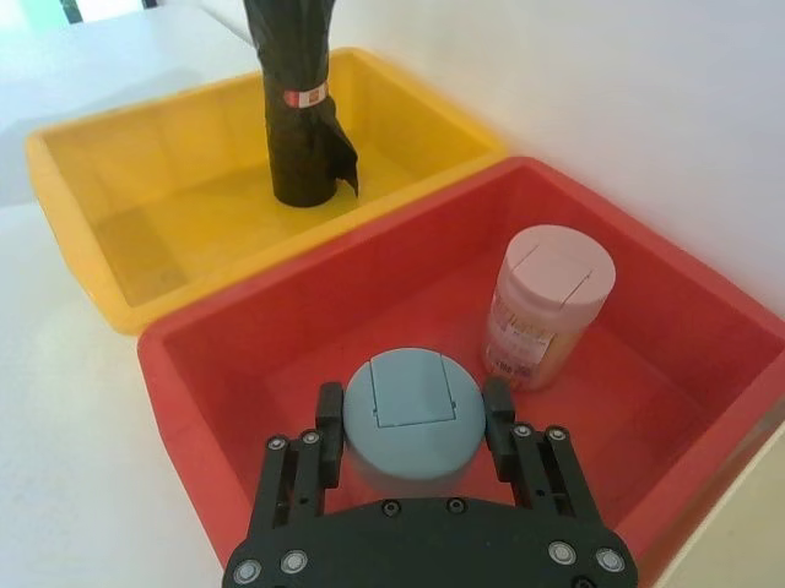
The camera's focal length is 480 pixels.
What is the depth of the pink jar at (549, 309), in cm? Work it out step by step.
Real size ≈ 4.6 cm
Endpoints: (497, 278), (585, 331)
Size in the image = √((585 - 497)² + (331 - 278)²) = 103 px
Distance = focal length · real size / size in the image = 480 · 4.6 / 103 = 21.4 cm
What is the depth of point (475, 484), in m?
0.233
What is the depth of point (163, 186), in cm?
34.6
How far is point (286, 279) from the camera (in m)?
0.223
